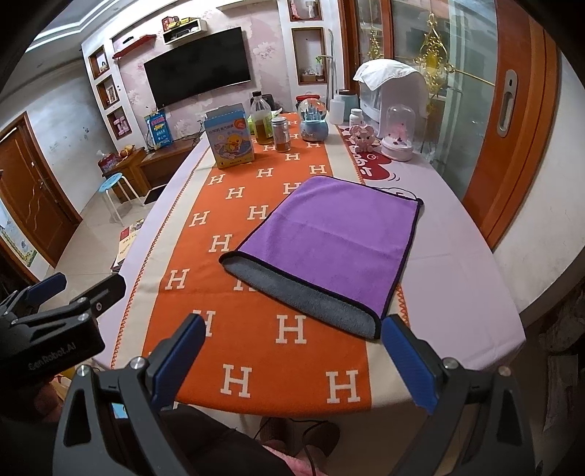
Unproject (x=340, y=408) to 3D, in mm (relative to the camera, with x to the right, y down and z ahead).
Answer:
(62, 203, 236)

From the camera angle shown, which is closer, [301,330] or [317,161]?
[301,330]

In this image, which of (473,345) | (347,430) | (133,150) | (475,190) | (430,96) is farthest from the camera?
(133,150)

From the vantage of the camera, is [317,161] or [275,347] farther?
[317,161]

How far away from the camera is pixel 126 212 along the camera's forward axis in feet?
6.55

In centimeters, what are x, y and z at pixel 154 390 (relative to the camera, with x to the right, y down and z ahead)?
(-5.1, 5.1, 5.9)

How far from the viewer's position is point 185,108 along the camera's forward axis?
1.90 meters

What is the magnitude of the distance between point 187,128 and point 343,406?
276.0cm

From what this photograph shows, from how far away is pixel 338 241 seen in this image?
408 millimetres

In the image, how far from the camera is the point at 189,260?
42.6cm

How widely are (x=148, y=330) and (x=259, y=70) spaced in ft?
7.68

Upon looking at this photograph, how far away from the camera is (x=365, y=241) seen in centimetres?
40.1

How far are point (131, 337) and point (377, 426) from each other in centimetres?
97.5

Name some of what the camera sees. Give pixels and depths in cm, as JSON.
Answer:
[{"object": "purple towel", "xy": [329, 234], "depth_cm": 42.0}, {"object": "table", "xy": [457, 234], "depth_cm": 39.2}]

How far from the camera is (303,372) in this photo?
27.5cm

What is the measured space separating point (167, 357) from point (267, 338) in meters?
0.25

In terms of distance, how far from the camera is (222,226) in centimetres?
47.8

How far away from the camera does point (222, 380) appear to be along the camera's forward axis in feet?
0.90
